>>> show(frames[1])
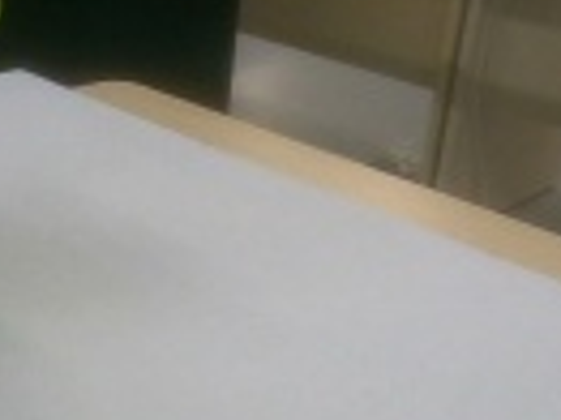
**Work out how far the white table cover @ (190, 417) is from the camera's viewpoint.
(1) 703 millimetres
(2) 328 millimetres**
(2)

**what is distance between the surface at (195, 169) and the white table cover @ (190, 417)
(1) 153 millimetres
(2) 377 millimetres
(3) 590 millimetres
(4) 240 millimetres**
(4)

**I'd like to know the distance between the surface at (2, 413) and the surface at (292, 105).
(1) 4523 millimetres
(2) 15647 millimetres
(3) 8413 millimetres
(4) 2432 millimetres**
(4)

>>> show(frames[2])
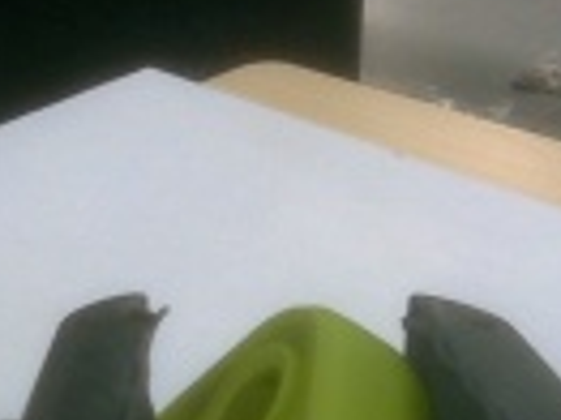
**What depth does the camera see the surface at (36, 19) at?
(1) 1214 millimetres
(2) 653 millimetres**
(1)

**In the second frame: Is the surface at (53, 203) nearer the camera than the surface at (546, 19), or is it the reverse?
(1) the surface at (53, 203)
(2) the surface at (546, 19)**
(1)

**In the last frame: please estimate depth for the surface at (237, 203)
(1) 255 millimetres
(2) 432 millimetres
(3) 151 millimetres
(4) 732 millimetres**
(2)

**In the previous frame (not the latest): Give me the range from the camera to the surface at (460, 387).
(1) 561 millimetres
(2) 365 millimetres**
(2)

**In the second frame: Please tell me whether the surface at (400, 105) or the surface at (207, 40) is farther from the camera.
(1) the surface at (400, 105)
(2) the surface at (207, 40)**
(2)

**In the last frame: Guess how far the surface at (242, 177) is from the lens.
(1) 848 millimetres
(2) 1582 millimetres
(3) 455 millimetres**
(3)

